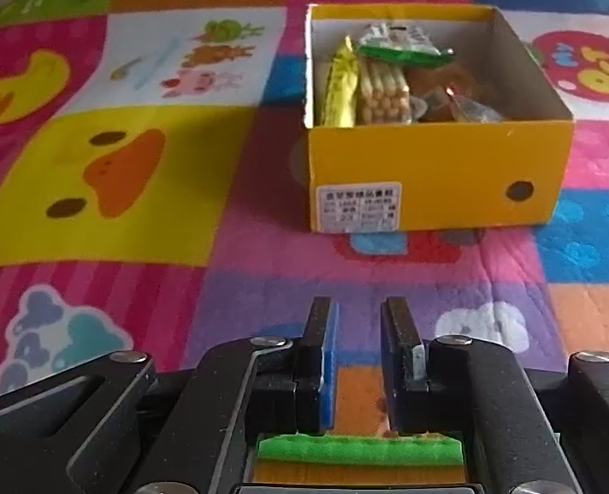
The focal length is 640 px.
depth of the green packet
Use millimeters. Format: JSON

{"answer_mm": 450}

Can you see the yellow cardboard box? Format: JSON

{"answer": true}

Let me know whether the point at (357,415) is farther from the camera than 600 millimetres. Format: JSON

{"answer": false}

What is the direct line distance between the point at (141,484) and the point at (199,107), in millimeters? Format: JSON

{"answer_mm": 471}

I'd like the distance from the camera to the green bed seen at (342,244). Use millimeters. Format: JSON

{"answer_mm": null}

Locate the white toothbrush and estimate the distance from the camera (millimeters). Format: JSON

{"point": null, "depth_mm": null}

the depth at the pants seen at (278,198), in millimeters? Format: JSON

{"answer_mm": null}

